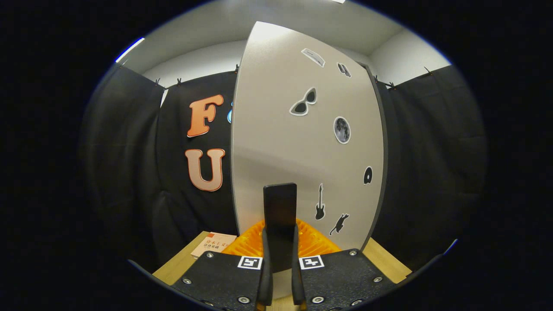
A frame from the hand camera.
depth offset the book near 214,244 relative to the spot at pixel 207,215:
-236 millimeters
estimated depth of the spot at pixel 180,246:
624 millimeters
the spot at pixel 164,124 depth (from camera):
726 millimeters
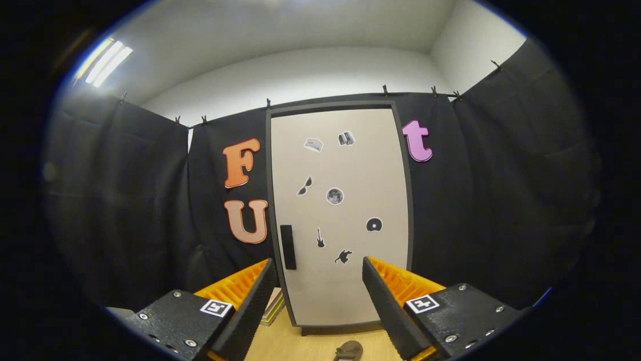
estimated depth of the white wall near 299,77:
1527 millimeters
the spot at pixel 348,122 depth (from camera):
471 millimeters
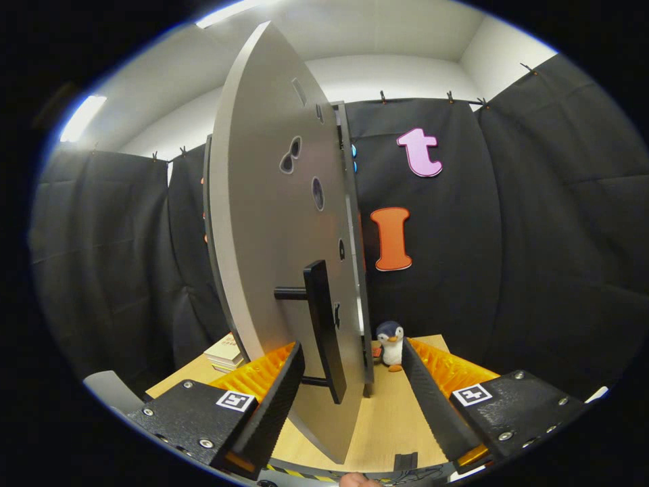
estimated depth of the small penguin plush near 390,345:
682 millimeters
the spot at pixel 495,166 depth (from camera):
704 millimeters
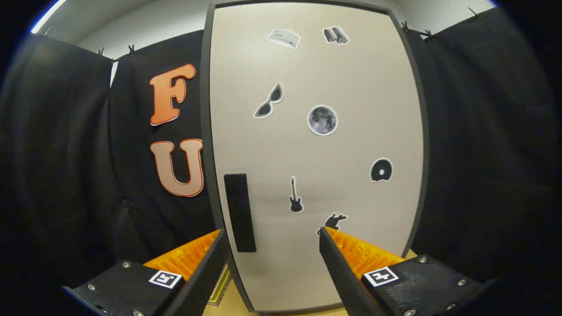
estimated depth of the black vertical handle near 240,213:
249 millimeters
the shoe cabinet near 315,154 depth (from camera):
263 millimeters
